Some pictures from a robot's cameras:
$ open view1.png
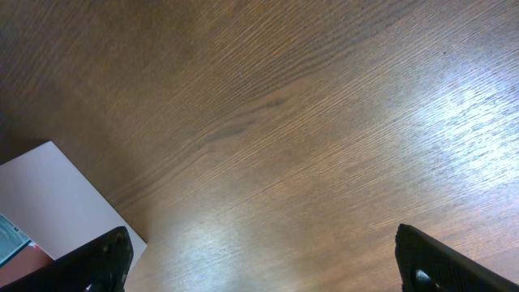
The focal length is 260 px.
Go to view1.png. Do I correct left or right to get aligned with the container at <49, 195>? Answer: Confirmed: left.
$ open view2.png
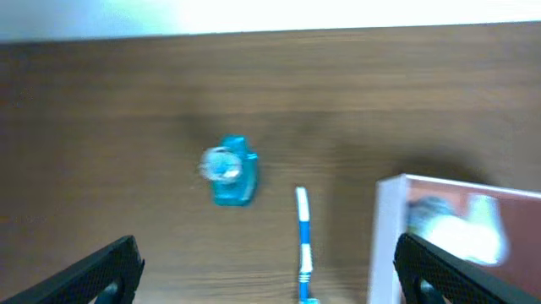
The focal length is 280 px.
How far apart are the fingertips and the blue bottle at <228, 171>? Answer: The gap is 162 mm.
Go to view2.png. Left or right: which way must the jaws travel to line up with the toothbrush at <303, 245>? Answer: Pretty sure it's right.
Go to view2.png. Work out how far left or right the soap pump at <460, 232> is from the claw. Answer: Around 185 mm to the right.
